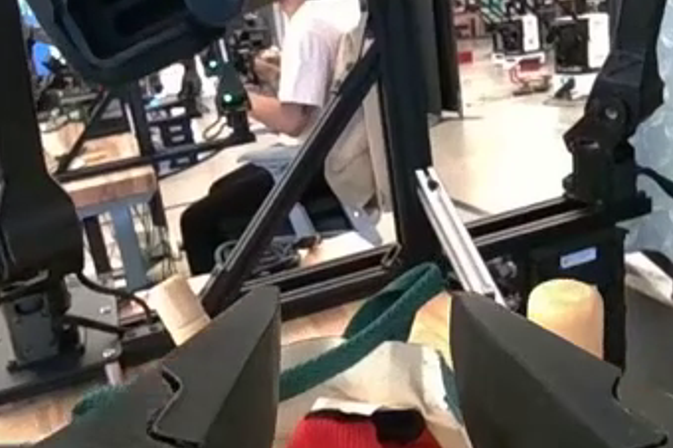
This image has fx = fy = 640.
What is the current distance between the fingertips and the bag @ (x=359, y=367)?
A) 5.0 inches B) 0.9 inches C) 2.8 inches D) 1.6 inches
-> A) 5.0 inches
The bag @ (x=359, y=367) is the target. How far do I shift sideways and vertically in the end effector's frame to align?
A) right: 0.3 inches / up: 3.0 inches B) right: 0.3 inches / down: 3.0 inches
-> B) right: 0.3 inches / down: 3.0 inches
